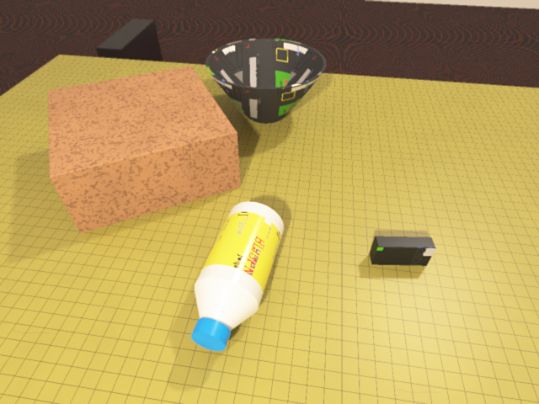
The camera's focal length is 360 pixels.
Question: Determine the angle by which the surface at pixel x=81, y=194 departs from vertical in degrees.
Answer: 0

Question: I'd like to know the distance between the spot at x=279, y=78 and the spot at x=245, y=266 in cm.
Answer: 41.2

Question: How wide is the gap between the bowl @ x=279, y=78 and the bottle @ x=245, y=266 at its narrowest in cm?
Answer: 18.9

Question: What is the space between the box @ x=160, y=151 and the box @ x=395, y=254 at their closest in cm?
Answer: 18.4

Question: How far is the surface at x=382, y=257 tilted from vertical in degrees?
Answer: 0

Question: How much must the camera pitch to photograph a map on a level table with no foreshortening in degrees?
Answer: 46

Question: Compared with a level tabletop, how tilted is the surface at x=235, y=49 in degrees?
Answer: 61

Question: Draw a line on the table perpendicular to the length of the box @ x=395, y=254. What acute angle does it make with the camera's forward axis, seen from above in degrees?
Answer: 1

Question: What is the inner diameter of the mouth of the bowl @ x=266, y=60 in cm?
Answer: 17.6

